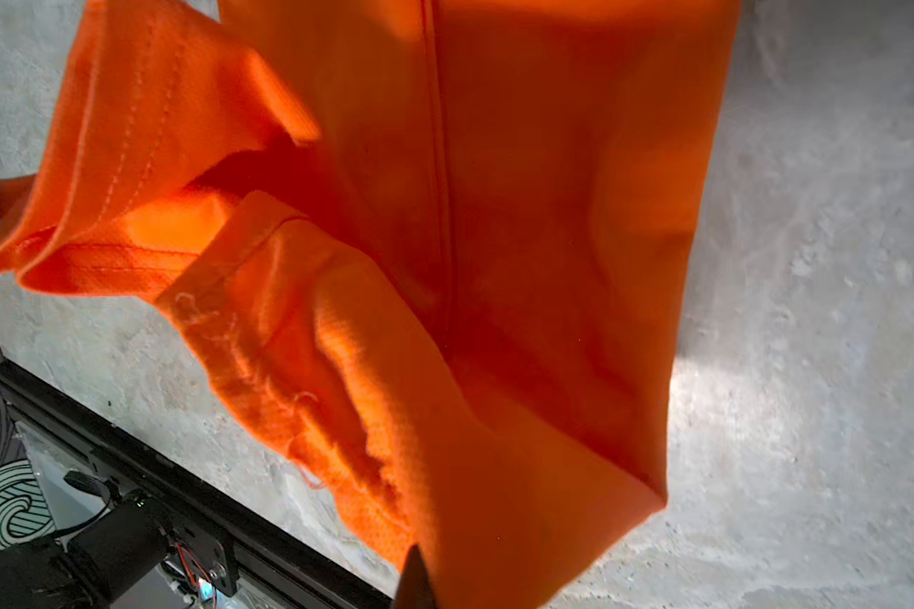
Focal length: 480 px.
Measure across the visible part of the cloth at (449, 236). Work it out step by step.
Physical size ≈ 18.2 cm
Edges: (39, 173), (684, 273)
Size in the image = √((684 - 39)² + (273 - 173)²) = 653 px
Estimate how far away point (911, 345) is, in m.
0.14
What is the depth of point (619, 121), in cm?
14.0
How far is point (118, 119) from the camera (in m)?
0.12
